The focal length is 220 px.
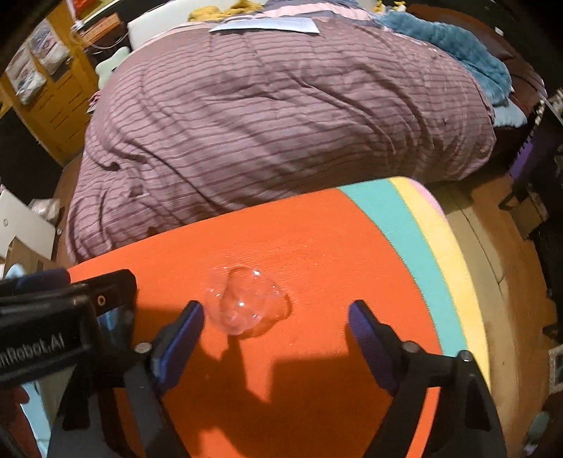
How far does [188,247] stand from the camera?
18.8cm

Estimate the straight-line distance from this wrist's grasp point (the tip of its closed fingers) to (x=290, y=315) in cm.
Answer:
3.4

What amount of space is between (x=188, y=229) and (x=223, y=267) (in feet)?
0.184

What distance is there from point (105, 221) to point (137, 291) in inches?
8.31

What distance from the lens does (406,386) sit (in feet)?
0.166

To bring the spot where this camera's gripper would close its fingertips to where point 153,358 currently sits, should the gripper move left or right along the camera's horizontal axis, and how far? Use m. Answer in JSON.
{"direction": "left", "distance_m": 0.049}

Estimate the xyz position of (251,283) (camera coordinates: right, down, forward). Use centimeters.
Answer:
(-2.1, 3.2, 17.0)

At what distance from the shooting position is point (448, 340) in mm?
130

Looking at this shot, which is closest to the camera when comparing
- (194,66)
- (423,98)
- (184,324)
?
(184,324)

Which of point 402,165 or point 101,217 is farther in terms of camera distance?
point 402,165

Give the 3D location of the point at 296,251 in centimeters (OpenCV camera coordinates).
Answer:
(1.5, 0.6, 17.7)

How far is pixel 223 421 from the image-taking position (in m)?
0.126

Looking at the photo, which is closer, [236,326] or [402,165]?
[236,326]

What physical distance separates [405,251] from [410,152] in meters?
0.371

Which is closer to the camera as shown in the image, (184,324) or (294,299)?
(184,324)

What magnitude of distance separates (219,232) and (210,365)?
0.115 meters

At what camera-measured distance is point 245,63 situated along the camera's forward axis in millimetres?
278

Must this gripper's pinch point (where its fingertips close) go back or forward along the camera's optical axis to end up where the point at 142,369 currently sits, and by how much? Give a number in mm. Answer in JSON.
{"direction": "back", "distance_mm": 73}

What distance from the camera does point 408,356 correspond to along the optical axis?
2.58 inches

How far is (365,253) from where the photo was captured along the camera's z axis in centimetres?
17.0

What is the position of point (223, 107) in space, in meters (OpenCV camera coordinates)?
(-0.090, -0.225, 0.297)

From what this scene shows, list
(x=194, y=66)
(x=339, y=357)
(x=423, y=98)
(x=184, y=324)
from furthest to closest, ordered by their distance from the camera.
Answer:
1. (x=423, y=98)
2. (x=194, y=66)
3. (x=339, y=357)
4. (x=184, y=324)

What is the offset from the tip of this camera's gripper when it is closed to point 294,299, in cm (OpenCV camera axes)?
(1.1, 0.6, 3.2)

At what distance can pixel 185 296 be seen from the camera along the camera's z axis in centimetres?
17.0

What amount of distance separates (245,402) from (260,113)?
0.379 meters

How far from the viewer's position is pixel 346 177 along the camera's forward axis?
1.299 ft

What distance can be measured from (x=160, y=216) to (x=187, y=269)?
0.194 m
